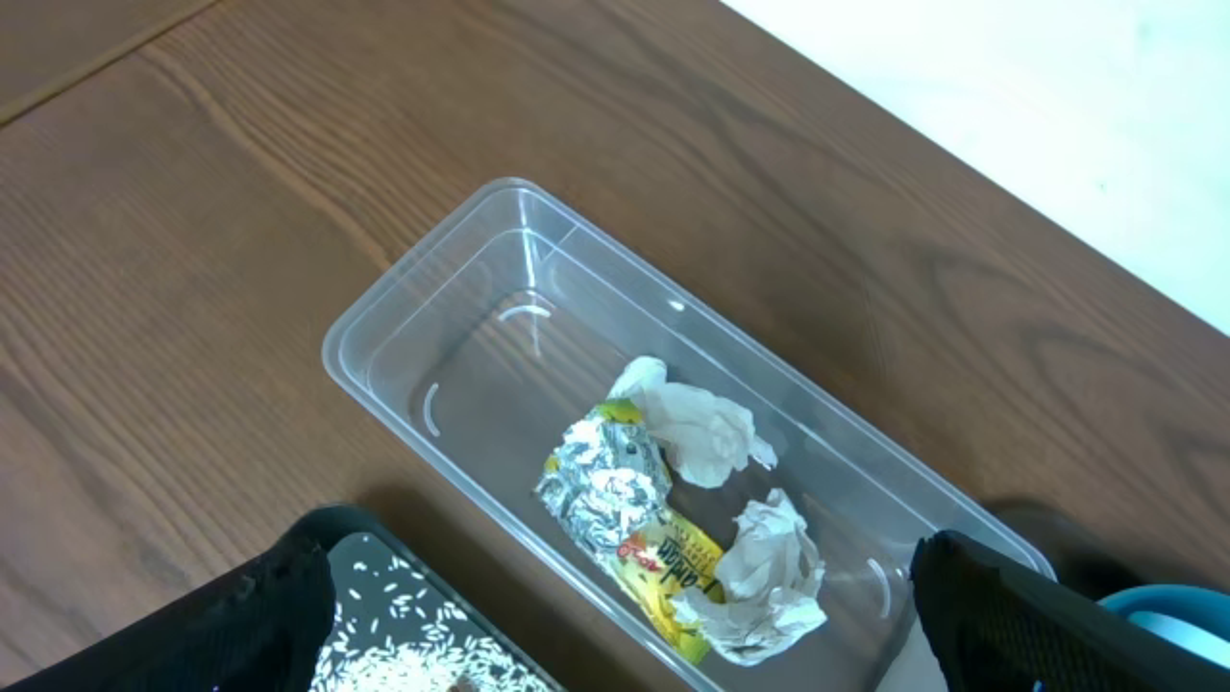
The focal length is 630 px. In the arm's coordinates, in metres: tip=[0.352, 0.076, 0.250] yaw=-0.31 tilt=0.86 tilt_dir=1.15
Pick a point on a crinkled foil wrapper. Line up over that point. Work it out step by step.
Crinkled foil wrapper: pixel (604, 487)
Spot straight below the gripper: (555, 597)
Offset right in the image ≈ 0.021 m
Offset up in the image ≈ 0.051 m
Image right, in the arm's axes = (cos(yaw), sin(yaw)) = (cos(-0.31), sin(-0.31)) = (0.952, -0.305)
Image up, in the arm's axes = (-sin(yaw), cos(yaw)) = (0.305, 0.952)
Move = offset right × image right + offset up × image up = 0.021 × (0.952, -0.305) + 0.051 × (0.305, 0.952) = (0.036, 0.042) m
Goal = tip + move = (0.352, 0.076) + (0.036, 0.042) = (0.388, 0.118) m
Distance to move = √(0.036² + 0.042²) = 0.055 m
Lined up before the move (within 0.02 m)? 0.055 ≥ 0.02, so no
